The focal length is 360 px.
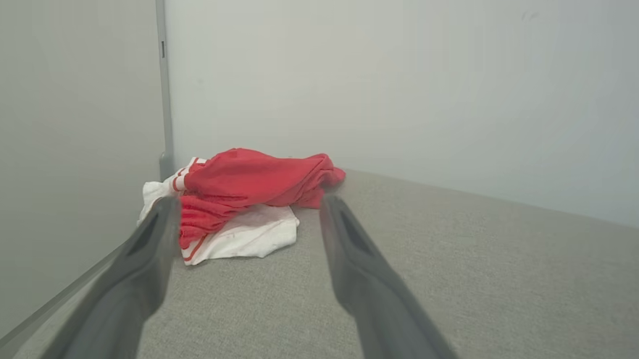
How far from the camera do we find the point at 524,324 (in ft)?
1.005

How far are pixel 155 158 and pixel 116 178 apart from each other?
0.135m

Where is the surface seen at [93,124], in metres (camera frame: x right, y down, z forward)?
(-0.442, -0.108, 0.633)

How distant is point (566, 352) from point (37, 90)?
0.731m

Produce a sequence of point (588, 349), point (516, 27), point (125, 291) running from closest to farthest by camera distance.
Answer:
point (125, 291) < point (588, 349) < point (516, 27)

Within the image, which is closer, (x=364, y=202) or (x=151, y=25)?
(x=364, y=202)

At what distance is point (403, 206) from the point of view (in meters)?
0.475

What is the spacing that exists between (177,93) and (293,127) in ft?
1.039

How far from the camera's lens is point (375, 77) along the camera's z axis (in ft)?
2.303

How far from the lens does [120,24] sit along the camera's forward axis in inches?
25.45

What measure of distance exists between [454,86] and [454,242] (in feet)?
1.203

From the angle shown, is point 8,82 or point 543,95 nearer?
point 8,82

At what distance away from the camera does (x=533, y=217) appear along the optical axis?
488mm

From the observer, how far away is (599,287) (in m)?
0.360

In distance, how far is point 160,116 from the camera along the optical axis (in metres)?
0.828

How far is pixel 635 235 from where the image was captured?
475 mm

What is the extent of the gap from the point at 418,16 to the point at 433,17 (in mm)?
25

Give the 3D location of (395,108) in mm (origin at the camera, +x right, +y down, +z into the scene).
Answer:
(141, -136, 713)

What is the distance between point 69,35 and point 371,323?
69.9 centimetres

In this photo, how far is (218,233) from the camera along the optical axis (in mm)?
375

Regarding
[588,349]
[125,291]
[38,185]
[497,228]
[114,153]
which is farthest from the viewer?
[114,153]

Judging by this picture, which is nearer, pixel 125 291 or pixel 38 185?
pixel 125 291

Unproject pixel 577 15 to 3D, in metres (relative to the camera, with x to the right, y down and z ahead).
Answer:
(0.390, -0.251, 0.591)
